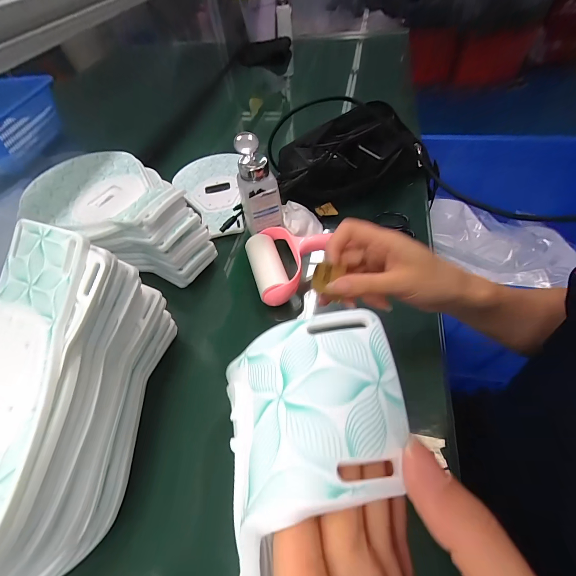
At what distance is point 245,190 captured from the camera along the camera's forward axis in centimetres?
40.4

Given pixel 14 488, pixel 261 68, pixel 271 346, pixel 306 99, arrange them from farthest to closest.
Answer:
pixel 306 99 > pixel 261 68 > pixel 14 488 > pixel 271 346

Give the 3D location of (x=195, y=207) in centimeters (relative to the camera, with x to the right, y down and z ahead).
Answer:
(-17.1, -14.9, 53.9)

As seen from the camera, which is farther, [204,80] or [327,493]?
[204,80]

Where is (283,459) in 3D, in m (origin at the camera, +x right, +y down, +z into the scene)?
(-0.001, 0.054, 0.092)

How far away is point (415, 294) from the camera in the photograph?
9.01 inches

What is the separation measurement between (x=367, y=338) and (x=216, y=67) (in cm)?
130.0

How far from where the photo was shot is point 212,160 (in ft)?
2.070

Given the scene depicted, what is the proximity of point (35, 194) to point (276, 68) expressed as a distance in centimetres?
91.9

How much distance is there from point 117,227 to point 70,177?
165 millimetres

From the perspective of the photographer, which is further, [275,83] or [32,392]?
[275,83]

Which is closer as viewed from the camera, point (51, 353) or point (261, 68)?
point (51, 353)

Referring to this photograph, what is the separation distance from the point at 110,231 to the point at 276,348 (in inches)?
13.51

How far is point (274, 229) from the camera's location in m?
0.427

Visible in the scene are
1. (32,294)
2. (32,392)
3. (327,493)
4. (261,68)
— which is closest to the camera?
(327,493)

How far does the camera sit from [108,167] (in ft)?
1.481

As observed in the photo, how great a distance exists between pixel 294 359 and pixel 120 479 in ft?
0.901

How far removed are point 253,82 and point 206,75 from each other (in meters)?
0.201

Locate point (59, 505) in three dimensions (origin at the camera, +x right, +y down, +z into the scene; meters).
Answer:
(-0.153, 0.146, 0.196)

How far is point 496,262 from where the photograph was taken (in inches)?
25.17

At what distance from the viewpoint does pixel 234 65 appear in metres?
0.987

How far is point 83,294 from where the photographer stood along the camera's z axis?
21.7 cm

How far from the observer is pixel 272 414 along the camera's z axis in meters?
0.106
